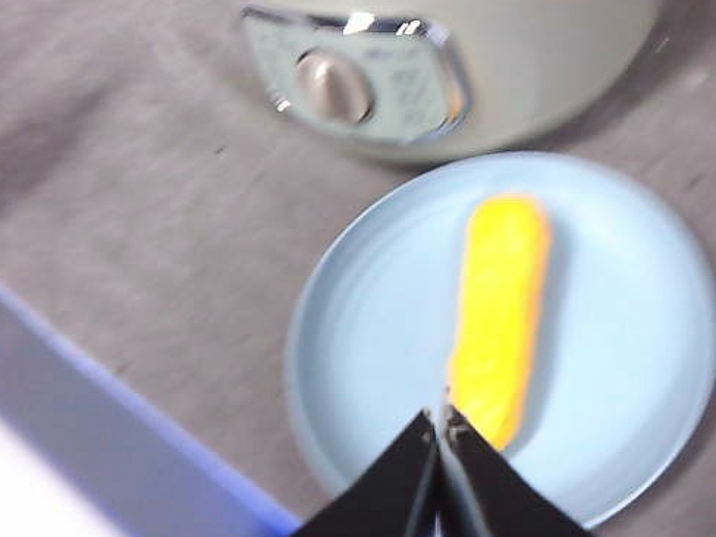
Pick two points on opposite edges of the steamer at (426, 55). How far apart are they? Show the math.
Actual span ≈ 20.4 cm
Endpoints: (251, 55), (634, 55)
Span in the image = 634 − 251 = 383 px
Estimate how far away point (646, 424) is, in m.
0.292
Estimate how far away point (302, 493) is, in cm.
31.7
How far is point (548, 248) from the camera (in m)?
0.349
